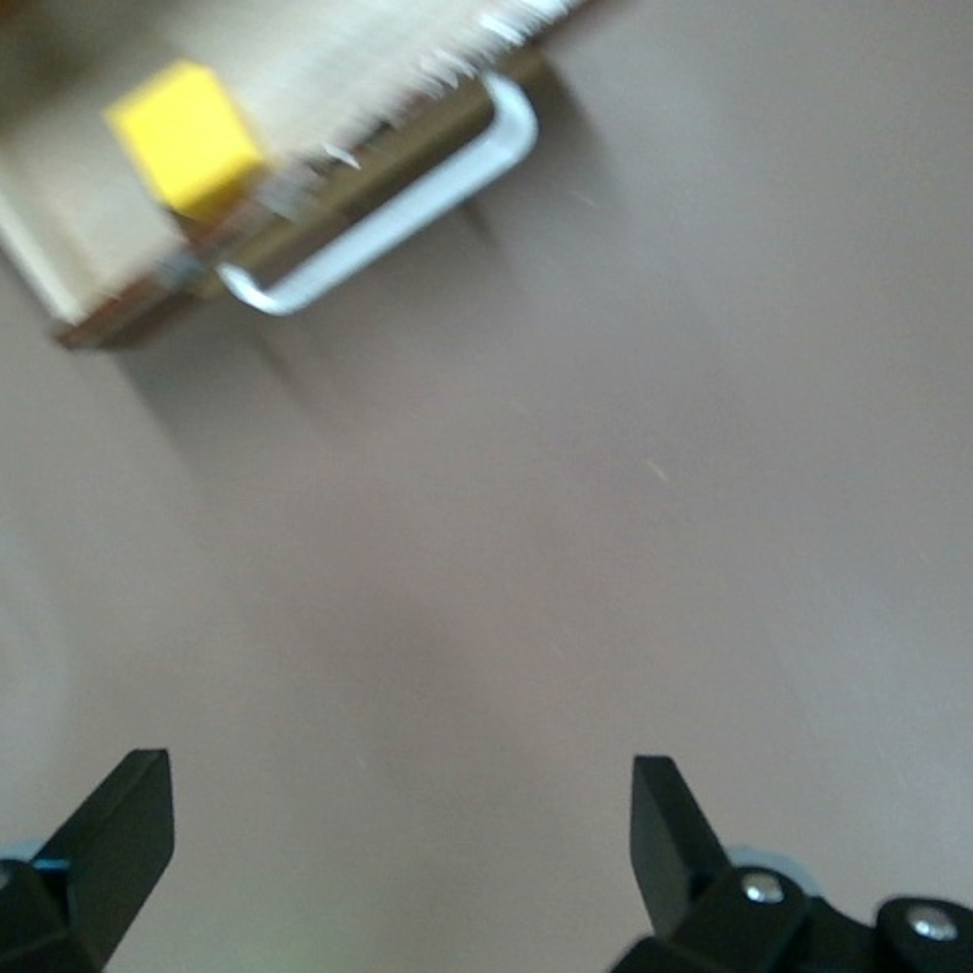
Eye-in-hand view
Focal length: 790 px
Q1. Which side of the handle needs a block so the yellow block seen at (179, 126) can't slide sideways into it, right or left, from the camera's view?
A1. left

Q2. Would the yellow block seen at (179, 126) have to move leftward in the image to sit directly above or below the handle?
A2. no

